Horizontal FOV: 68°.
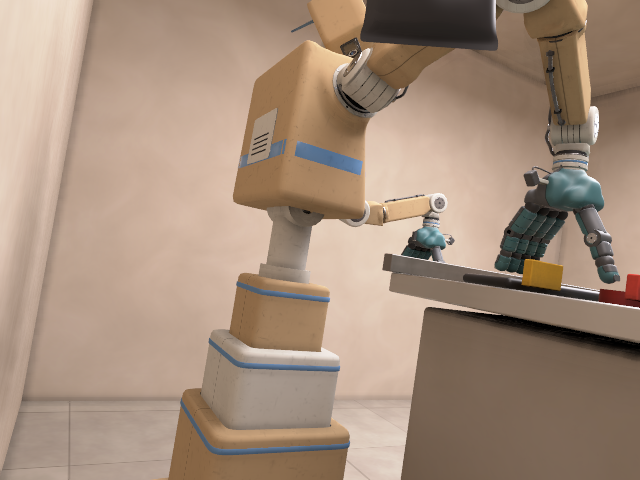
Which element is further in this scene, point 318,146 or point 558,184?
point 318,146

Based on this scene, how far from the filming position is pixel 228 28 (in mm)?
2606

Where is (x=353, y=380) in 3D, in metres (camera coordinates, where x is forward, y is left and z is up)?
(3.052, -0.217, -0.909)

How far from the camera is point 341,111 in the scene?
101.2 cm

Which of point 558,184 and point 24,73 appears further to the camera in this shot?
point 558,184

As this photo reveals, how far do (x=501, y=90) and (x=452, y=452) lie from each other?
128.05 inches

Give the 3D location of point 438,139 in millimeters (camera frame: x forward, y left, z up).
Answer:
(3328, -836, 709)

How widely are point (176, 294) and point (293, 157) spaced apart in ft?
5.730

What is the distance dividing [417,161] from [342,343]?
4.372 feet

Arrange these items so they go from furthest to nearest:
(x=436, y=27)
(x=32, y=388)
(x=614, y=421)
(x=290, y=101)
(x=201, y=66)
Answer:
(x=201, y=66) > (x=32, y=388) > (x=290, y=101) > (x=614, y=421) > (x=436, y=27)

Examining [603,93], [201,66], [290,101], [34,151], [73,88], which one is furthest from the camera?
[603,93]

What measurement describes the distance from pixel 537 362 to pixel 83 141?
2.219m

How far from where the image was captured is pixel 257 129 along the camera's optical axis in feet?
3.820

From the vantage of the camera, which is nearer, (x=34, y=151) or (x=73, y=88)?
(x=34, y=151)

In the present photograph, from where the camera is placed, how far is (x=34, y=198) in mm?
986

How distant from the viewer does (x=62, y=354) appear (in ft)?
7.453

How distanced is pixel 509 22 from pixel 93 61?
8.156ft

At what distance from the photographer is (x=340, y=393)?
9.870 ft

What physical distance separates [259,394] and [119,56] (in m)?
2.029

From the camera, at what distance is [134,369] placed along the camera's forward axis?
7.960 feet

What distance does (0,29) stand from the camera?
388mm

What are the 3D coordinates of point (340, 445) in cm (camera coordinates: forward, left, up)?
(106.1, -4.6, -46.2)

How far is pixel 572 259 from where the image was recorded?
3864mm
